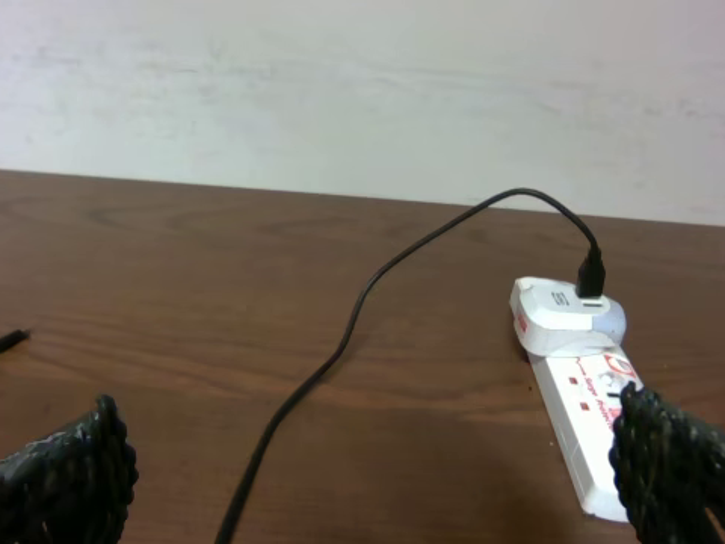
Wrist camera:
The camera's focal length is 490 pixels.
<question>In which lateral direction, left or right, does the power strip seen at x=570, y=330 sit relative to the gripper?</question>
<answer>Right</answer>
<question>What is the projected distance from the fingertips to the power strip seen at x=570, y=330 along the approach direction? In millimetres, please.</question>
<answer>207 mm</answer>
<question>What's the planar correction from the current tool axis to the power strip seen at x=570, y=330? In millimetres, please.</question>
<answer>Right by 136 mm; down by 100 mm</answer>
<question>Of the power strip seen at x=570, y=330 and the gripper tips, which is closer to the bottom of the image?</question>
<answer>The gripper tips</answer>
